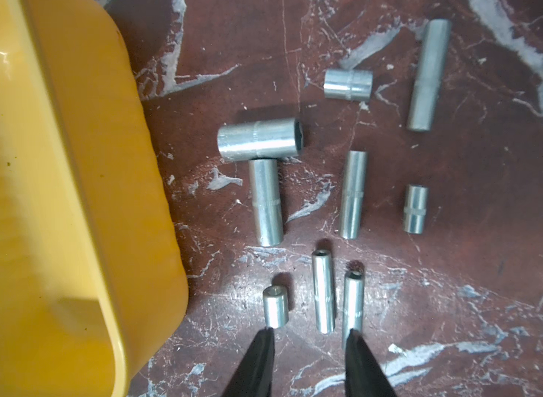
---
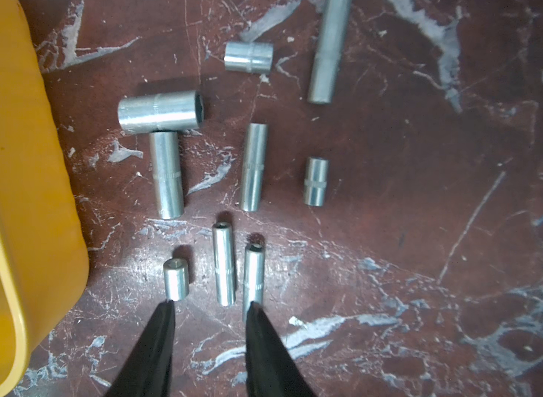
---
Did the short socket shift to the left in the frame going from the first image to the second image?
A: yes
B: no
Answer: A
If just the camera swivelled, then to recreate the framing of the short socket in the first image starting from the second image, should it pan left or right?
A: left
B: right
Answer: A
